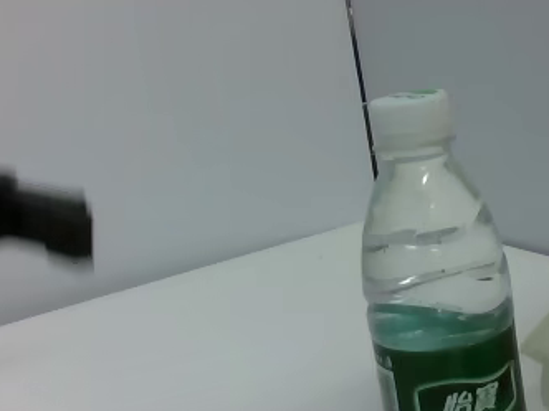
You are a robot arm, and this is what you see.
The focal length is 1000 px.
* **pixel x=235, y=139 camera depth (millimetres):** 891
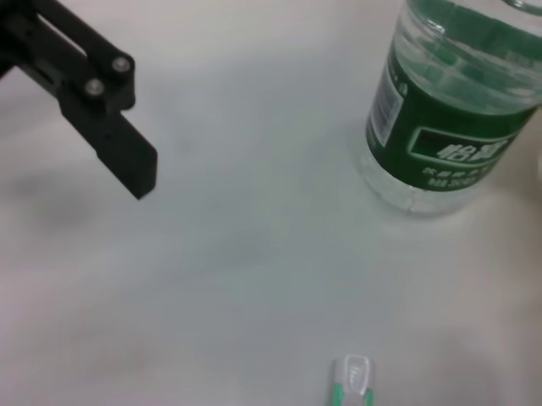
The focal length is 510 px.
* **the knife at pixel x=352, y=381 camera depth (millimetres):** 196
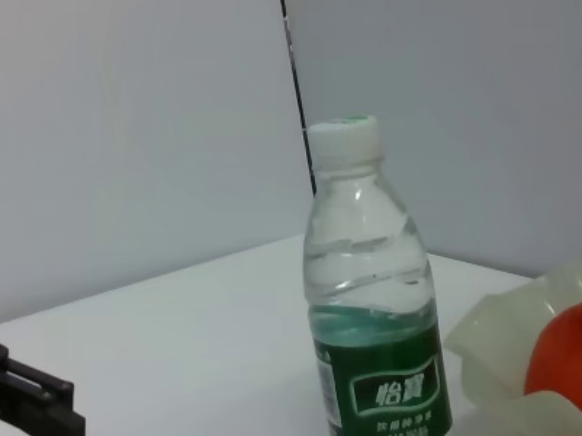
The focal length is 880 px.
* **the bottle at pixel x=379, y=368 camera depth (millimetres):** 386
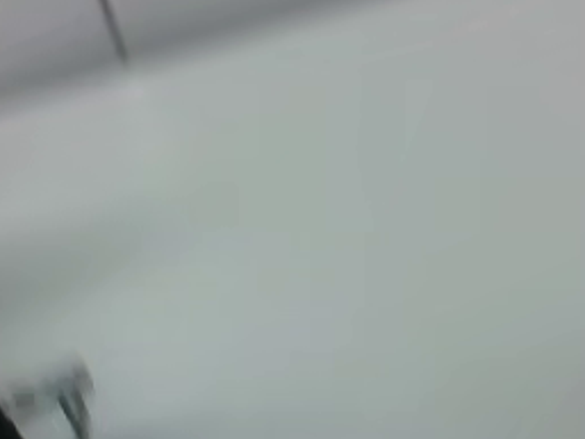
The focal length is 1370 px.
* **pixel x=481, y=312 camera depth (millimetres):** 541
